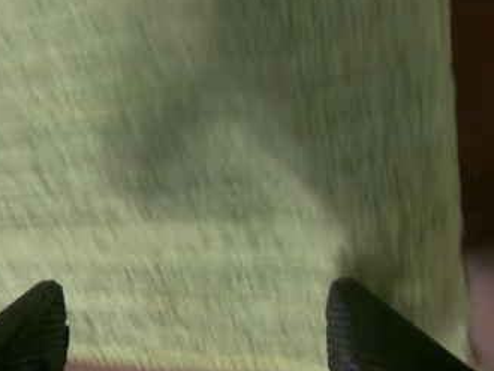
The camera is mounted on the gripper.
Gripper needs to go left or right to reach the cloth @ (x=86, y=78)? left
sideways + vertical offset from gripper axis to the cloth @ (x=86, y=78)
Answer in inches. 0.9 left and 1.5 up
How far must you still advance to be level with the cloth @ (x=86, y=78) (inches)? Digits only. 1.2
